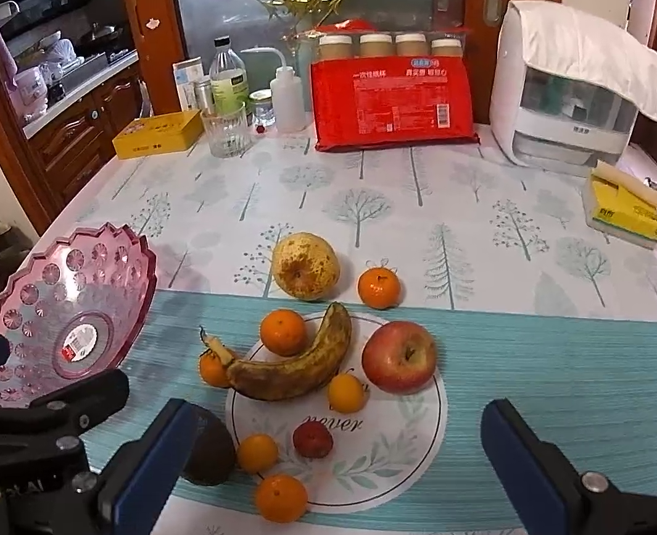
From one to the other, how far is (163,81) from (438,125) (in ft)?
2.102

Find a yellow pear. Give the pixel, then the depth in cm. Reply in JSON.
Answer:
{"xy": [305, 267], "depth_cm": 37.2}

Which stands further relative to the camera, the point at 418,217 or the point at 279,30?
the point at 279,30

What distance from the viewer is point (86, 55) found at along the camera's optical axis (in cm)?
148.7

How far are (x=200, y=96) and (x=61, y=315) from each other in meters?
0.526

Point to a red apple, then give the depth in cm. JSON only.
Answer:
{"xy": [400, 358], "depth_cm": 29.9}

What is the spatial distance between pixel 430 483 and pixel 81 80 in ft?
6.307

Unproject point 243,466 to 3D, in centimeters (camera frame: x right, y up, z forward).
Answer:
(-7.1, -16.1, 27.2)

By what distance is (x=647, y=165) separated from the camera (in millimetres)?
2007

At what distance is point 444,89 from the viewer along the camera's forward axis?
0.577 m

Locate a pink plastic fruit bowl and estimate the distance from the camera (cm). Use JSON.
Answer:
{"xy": [73, 316], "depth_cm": 40.8}

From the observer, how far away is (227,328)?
39.2 cm

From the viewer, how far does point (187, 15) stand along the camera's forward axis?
656 millimetres

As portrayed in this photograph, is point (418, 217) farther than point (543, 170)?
No

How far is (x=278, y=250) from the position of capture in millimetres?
379

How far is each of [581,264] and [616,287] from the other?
2.39 inches

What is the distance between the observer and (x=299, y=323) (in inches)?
13.96

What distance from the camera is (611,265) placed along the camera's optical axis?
0.423 meters

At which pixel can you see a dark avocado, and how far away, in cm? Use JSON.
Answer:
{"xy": [211, 455], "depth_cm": 25.3}

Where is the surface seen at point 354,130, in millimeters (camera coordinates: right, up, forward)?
(42, 229, 597)

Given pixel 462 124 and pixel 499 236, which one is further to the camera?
pixel 462 124

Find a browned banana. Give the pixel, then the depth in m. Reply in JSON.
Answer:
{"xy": [301, 359], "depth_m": 0.325}
